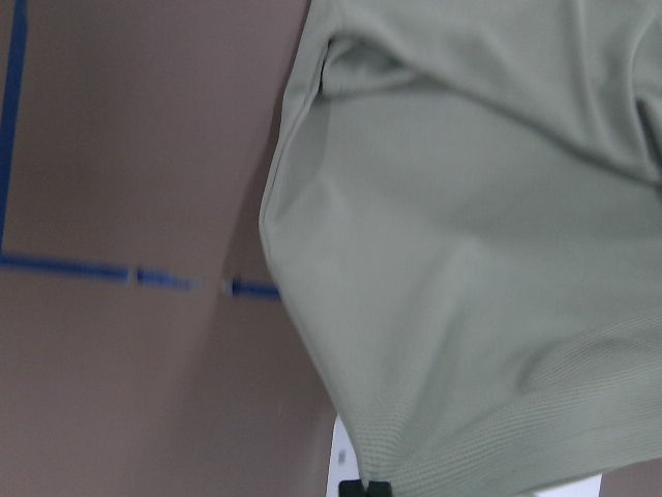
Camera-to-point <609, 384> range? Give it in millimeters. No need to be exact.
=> Estimated at 285 mm.
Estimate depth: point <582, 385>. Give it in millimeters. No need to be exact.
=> Its depth is about 277 mm.
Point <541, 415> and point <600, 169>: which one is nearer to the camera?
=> The nearer one is point <541, 415>.
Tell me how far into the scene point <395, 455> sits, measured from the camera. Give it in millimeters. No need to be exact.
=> Close to 201 mm.
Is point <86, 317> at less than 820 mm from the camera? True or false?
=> true
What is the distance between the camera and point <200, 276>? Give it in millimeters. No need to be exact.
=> 358 mm, roughly.
